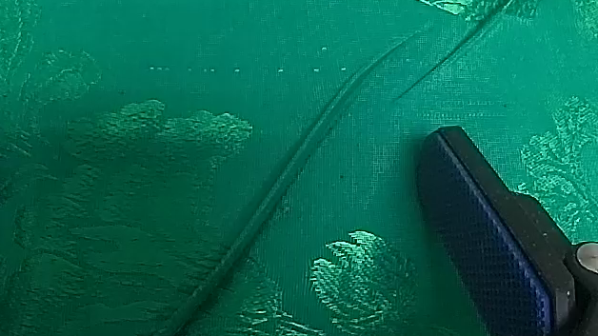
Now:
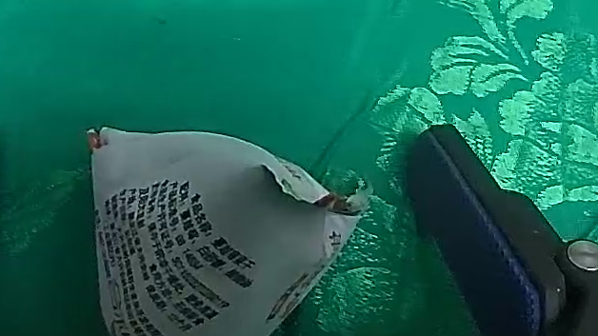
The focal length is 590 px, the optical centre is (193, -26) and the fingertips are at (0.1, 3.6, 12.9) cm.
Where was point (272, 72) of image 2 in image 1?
out of view
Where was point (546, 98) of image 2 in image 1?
[80, 197]
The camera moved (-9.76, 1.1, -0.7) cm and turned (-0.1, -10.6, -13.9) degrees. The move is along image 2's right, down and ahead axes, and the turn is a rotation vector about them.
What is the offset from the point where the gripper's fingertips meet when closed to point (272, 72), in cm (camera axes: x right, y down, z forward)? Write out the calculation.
In image 1: out of view, so can't triangulate
Depth by eye ≈ 13.0 cm
Right of the camera = (x - centre x) × depth / focal length = (272 - 193) × 13.0 / 590 = 1.7 cm
Down from the camera = (y - centre y) × depth / focal length = (72 - (-26)) × 13.0 / 590 = 2.2 cm
Offset = (right, down, depth) - fingertips = (1.7, 2.2, 13.0) - (0.1, 3.6, 12.9) = (1.6, -1.4, 0.1) cm
Would the fingertips close on that exact spot? maybe
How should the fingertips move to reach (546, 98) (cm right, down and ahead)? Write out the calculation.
In image 1: (80, 197)
Lens distortion: too large to triangulate
Depth by eye ≈ 12.2 cm
Right of the camera ≈ 8.5 cm
Down from the camera ≈ 3.0 cm
Offset = (right, down, depth) - fingertips = (8.5, 3.0, 12.2) - (0.1, 3.6, 12.9) = (8.4, -0.6, -0.7) cm
Would the fingertips close on that exact spot? no
